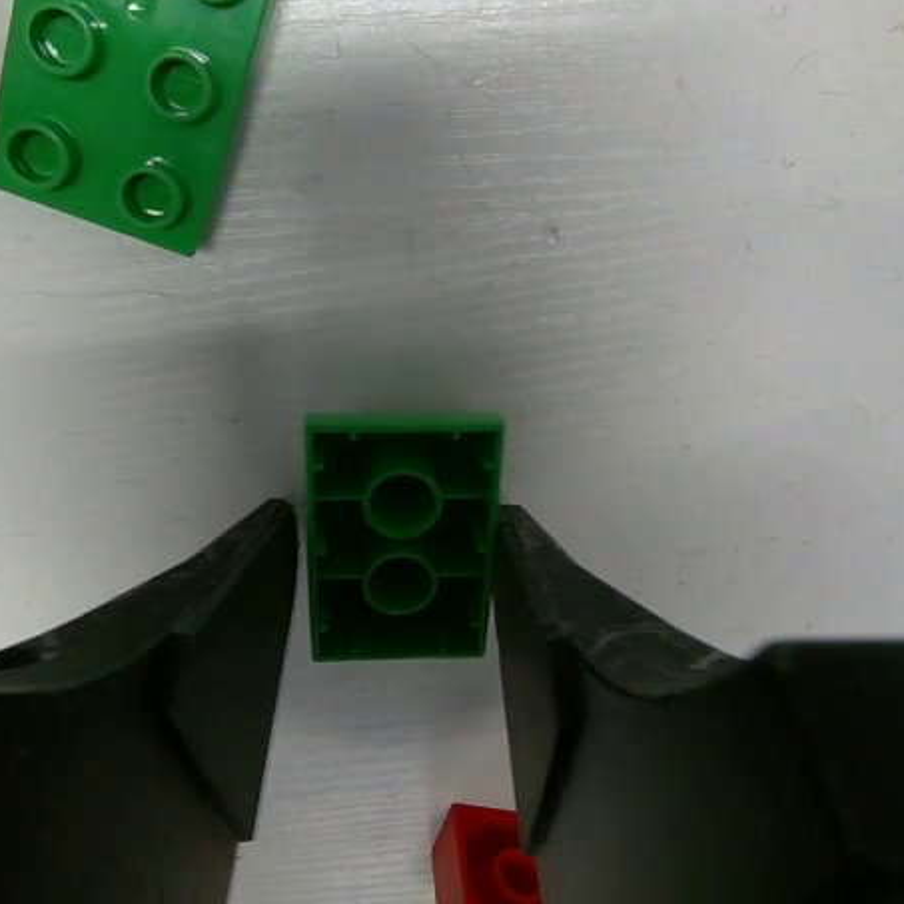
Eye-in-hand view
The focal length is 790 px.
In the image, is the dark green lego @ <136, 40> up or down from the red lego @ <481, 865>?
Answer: up
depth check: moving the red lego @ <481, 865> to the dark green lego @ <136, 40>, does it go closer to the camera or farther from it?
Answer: closer
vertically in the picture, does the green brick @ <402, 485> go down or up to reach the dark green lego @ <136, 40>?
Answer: up
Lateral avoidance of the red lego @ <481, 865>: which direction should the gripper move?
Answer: left
